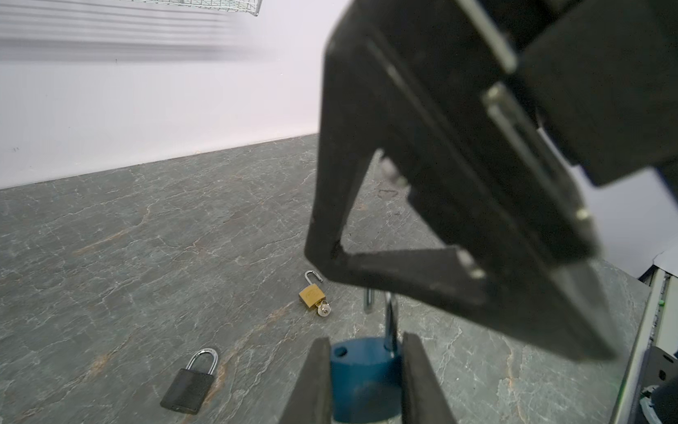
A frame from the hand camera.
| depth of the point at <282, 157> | 0.624 meters |
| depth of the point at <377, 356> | 0.090 meters |
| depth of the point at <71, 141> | 0.502 meters |
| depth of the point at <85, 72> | 0.473 meters |
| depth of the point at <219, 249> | 0.408 meters |
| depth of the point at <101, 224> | 0.425 meters |
